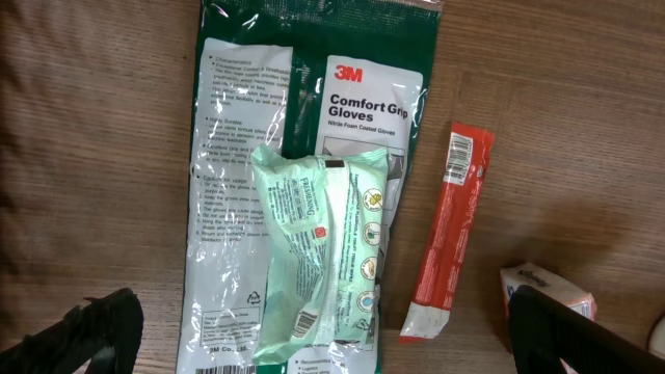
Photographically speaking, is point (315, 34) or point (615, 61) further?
point (615, 61)

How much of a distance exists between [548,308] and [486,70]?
188 millimetres

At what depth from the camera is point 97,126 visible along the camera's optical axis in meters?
0.199

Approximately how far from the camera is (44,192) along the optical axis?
20.0cm

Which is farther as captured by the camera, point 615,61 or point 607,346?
point 615,61

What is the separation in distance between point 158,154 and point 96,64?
0.061 meters

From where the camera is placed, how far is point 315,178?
17.9 cm

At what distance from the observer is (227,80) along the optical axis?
18.8 cm

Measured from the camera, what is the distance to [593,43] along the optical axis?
0.756 ft

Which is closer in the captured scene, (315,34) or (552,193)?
(315,34)

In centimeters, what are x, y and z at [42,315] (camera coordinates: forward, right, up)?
(20.9, -18.3, -8.0)

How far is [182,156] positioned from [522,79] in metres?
0.229

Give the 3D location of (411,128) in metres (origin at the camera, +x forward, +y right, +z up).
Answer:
(0.210, 0.049, 0.037)

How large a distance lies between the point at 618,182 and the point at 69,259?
1.245 ft

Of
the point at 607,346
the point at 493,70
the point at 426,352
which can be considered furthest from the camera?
the point at 426,352

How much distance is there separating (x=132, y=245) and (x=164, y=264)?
2.3 cm

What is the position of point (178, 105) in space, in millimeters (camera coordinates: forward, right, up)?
(203, -94, 50)

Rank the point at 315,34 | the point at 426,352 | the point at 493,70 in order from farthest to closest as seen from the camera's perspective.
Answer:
1. the point at 426,352
2. the point at 493,70
3. the point at 315,34

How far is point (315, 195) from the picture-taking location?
0.179m

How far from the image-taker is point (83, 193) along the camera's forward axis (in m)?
0.203

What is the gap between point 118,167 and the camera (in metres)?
0.204

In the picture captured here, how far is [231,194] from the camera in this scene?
194 mm

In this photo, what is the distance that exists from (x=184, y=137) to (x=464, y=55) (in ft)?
0.613
